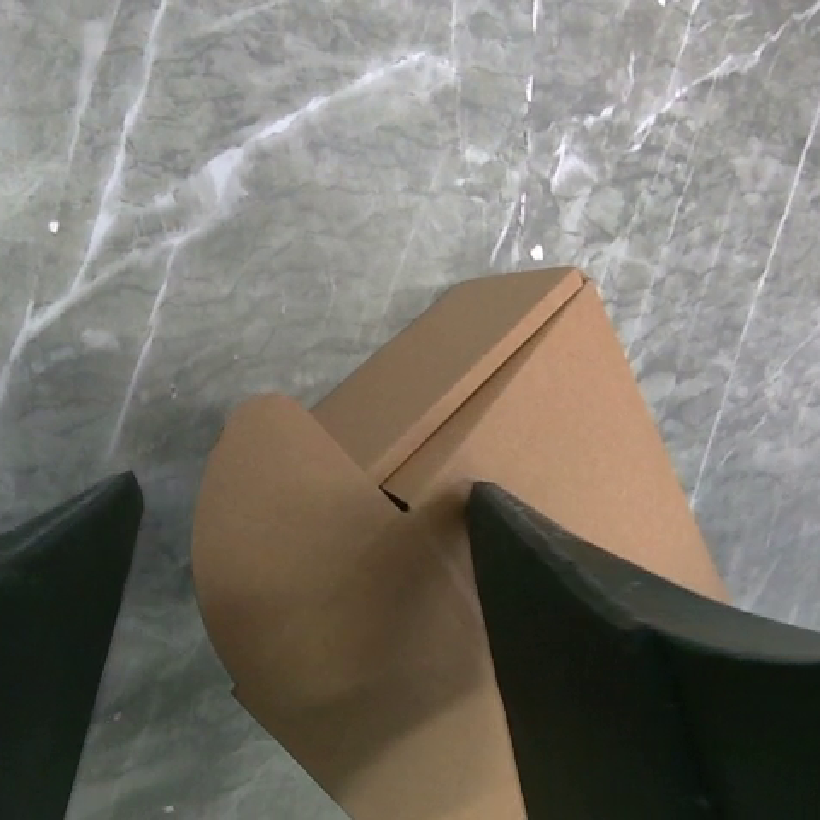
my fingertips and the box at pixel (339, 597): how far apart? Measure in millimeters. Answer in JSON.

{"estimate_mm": 24}

